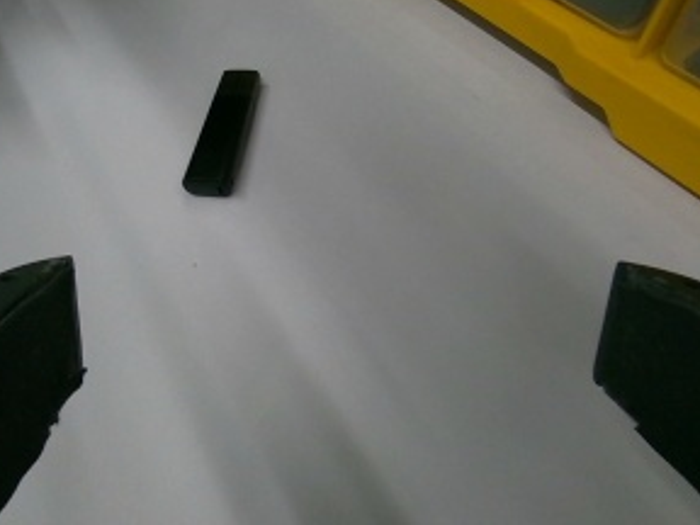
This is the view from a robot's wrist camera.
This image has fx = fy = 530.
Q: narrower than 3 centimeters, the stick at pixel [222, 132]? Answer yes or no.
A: Yes
